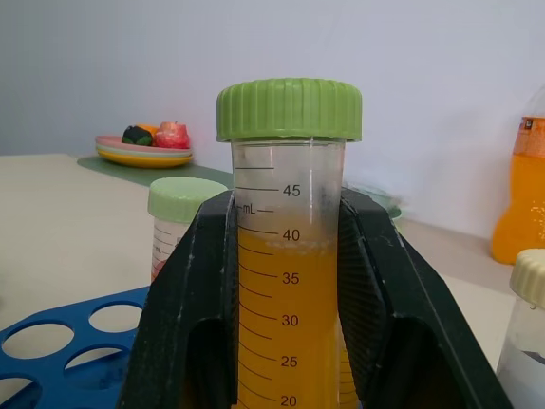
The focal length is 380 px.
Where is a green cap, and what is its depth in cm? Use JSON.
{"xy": [275, 107], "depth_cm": 7.7}
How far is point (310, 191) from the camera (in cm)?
8.1
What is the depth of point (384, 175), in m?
0.609
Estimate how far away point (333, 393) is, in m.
0.090
